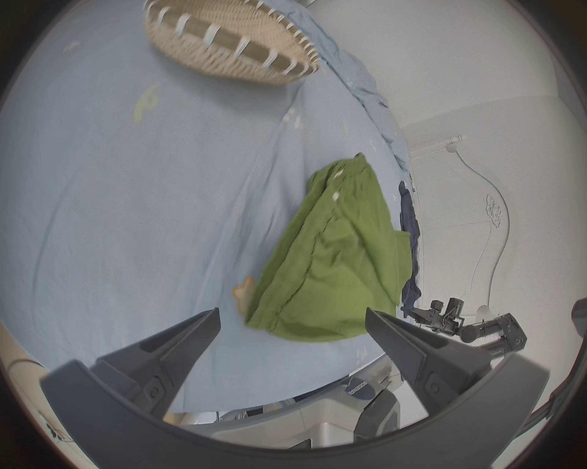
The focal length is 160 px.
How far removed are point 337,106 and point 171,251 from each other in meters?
0.483

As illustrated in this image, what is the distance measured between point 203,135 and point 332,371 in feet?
1.285

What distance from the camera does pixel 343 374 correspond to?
24.7cm

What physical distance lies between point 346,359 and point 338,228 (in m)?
0.268

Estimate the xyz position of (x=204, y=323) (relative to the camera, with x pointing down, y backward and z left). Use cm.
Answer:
(4.7, -7.0, 4.7)

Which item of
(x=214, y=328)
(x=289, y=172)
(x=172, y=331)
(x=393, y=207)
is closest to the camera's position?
(x=172, y=331)

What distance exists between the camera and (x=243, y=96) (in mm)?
162

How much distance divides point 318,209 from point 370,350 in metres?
0.404

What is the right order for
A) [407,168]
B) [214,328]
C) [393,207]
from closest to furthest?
[214,328] → [393,207] → [407,168]

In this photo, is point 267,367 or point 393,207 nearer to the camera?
point 267,367

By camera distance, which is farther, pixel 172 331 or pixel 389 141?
pixel 389 141

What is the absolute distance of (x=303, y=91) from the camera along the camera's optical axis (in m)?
0.253

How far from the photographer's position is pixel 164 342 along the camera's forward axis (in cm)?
4.4

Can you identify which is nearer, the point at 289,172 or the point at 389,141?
the point at 289,172

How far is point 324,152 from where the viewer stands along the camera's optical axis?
268 millimetres

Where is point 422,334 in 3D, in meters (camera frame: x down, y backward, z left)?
(0.046, -0.052, -0.059)

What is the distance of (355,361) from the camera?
0.281m

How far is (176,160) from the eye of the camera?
116mm

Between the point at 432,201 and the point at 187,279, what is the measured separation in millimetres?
1337

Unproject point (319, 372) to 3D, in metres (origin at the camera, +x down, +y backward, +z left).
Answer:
(0.220, -0.201, -0.042)

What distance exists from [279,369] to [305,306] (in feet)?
0.297

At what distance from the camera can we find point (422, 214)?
36.00 inches

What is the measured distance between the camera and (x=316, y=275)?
0.177 metres
